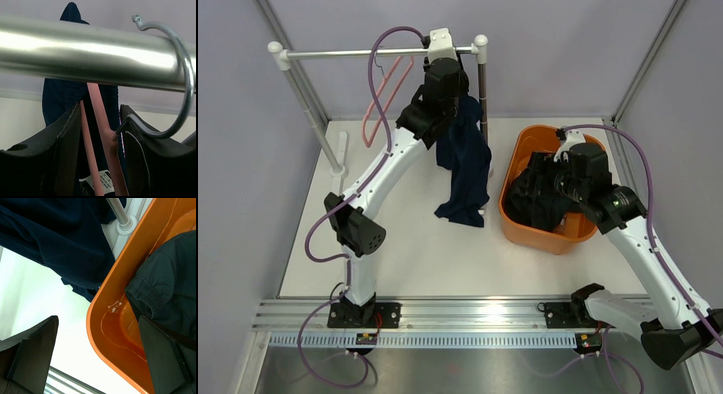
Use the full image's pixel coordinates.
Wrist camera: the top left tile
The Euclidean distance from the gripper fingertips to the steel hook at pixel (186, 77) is 8.1 cm.
